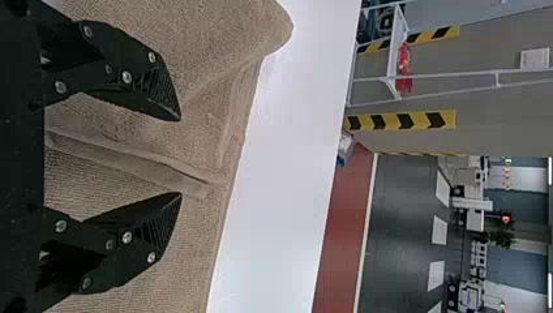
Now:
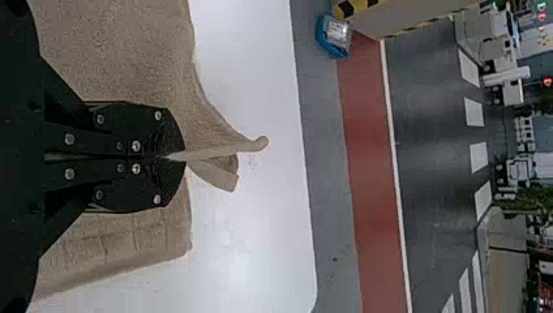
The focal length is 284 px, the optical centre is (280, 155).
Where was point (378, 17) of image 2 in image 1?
[380, 138]
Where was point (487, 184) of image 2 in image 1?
[438, 304]
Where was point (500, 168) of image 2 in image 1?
[452, 290]
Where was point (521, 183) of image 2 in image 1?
[469, 311]
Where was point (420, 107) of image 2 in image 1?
[395, 219]
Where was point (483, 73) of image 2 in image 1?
[453, 195]
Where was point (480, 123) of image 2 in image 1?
[443, 241]
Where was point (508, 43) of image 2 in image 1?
[478, 175]
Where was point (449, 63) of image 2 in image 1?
[428, 177]
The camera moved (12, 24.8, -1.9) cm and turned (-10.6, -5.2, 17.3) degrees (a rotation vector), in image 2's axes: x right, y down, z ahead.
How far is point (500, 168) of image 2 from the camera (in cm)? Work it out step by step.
In image 1: (452, 290)
Lens distortion: small
Without the rotation = (452, 290) rotated by (10.6, 5.2, -17.3) degrees = (505, 177)
Shift in y = 177 - 168 = 9 px, too small to triangulate
Depth ≈ 754.6 cm
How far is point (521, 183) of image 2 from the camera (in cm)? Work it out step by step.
In image 1: (469, 311)
Lens distortion: small
Without the rotation = (469, 311) rotated by (10.6, 5.2, -17.3) degrees = (526, 192)
Shift in y = 192 - 183 = 9 px, too small to triangulate
Depth ≈ 731.8 cm
